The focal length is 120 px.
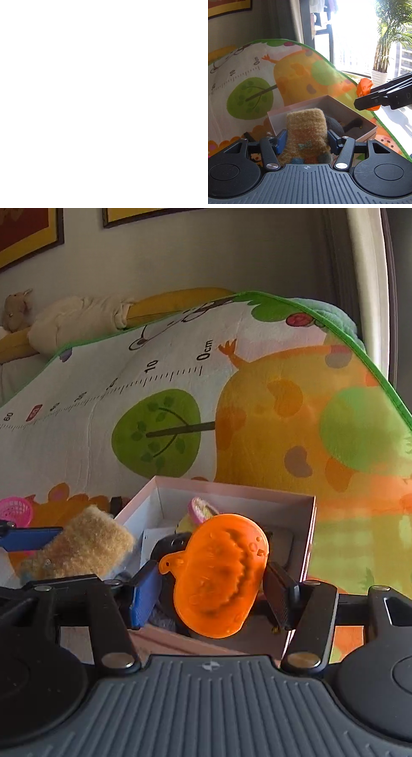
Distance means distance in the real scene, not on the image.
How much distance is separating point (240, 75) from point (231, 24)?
0.89 m

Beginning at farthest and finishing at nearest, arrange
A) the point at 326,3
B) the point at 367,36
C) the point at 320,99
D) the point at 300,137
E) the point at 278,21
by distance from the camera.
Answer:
the point at 367,36, the point at 326,3, the point at 278,21, the point at 320,99, the point at 300,137

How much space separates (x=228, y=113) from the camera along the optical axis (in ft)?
1.03

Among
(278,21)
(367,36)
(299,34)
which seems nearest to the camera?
(299,34)

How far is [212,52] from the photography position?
62.6 cm

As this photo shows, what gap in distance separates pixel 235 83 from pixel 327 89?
0.34 m

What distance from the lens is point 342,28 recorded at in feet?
7.20

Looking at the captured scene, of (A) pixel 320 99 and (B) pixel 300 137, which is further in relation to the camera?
(A) pixel 320 99

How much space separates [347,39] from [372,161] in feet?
9.11

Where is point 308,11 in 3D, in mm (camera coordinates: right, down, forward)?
(-4, -851, 868)

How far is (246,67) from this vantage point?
0.38m

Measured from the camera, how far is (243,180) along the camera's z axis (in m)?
0.04

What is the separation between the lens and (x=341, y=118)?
32.7cm

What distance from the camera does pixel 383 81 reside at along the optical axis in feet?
5.17

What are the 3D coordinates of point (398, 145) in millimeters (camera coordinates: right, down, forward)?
(244, 118, 240)

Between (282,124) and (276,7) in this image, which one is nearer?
(282,124)

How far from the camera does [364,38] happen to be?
2.00 m

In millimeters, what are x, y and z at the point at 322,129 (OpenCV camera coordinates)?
(16, 35, 143)

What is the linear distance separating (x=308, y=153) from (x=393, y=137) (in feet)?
0.95

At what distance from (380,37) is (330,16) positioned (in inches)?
48.90

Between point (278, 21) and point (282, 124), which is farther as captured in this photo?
point (278, 21)

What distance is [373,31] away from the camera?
5.578ft

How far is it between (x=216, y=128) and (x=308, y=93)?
349 mm
